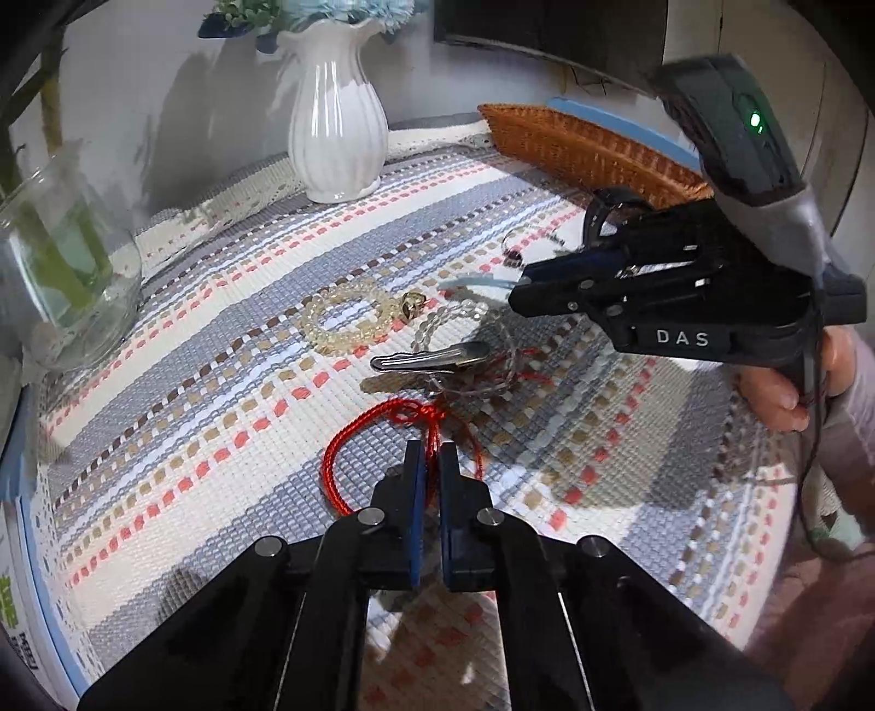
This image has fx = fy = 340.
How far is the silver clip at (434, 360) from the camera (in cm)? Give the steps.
Actual size ≈ 5.4 cm
Edges: (376, 370), (491, 352)
Size in the image = √((491 - 376)² + (370 - 352)²) = 116 px
Depth = focal length × actual size / size in the image = 340 × 5.4 / 116 = 15.8 cm
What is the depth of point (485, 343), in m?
0.159
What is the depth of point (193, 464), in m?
0.125
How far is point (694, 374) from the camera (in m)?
0.166
